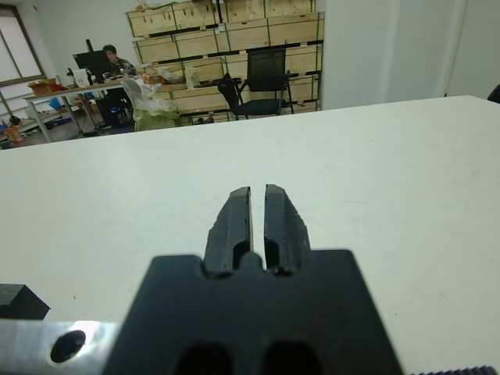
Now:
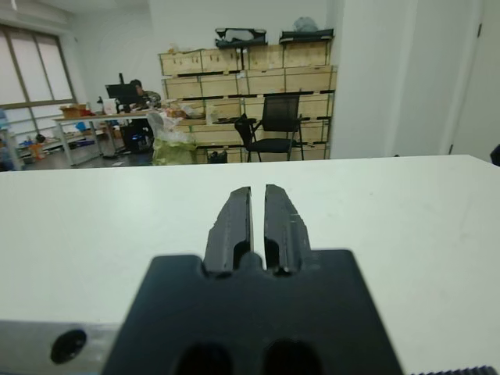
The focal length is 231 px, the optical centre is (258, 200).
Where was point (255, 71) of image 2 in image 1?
[234, 23]
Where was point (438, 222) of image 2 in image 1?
[444, 166]
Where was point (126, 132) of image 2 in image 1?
[104, 105]
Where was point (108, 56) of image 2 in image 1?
[71, 22]
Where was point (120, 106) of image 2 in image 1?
[92, 77]
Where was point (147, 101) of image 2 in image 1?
[120, 69]
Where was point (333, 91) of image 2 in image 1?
[322, 41]
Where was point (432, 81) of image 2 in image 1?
[425, 24]
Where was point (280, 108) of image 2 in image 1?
[266, 65]
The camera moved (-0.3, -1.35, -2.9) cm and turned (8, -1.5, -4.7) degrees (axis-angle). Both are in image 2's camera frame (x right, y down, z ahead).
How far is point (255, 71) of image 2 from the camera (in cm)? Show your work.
Match in image 1: (234, 23)
Lens distortion: small
With the camera's turn undone = (234, 23) rotated by (-8, 1.5, 4.7) degrees = (254, 69)
Shift in y = 69 − 71 = -2 px, too small to triangulate
Estimated depth ≈ 254.4 cm
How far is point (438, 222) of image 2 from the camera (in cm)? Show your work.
Match in image 1: (444, 166)
Lens distortion: small
With the camera's turn undone = (444, 166) rotated by (-8, 1.5, 4.7) degrees = (454, 214)
Shift in x = 454 − 438 = 16 px
Pixels from centre = 454 − 258 = 196 px
Depth = (focal length × move right − pixels from centre × move ahead) / shift = (231 × (-0.3) − 196 × (-2.9)) / 16 = (-69.3 − (-568.4)) / 16 = 499.1 / 16 = 31.2 cm
